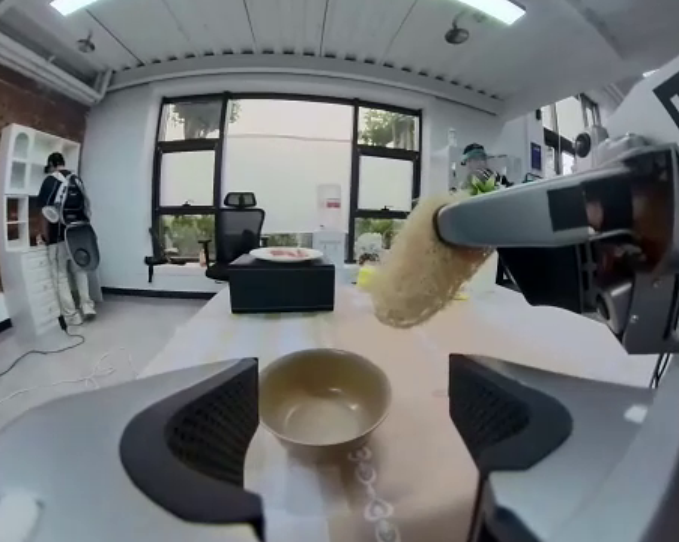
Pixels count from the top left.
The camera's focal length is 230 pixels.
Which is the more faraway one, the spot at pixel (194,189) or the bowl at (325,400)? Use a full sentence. Of the two, the spot at pixel (194,189) and the bowl at (325,400), the farther is the spot at pixel (194,189).
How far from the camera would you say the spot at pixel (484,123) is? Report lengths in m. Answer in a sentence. The camera's distance to the spot at pixel (484,123) comes out to 2.63 m.
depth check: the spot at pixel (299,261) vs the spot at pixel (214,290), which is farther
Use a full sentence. When the spot at pixel (299,261) and the spot at pixel (214,290) are compared by camera distance, the farther is the spot at pixel (214,290).
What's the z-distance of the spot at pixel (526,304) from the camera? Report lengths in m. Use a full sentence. From the lens, the spot at pixel (526,304) is about 0.47 m away.
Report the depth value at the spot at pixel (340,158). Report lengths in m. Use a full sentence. Relative to the camera, the spot at pixel (340,158) sits at a depth of 2.74 m.
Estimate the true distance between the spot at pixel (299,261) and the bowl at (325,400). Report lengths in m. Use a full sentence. The spot at pixel (299,261) and the bowl at (325,400) sit about 0.28 m from each other.
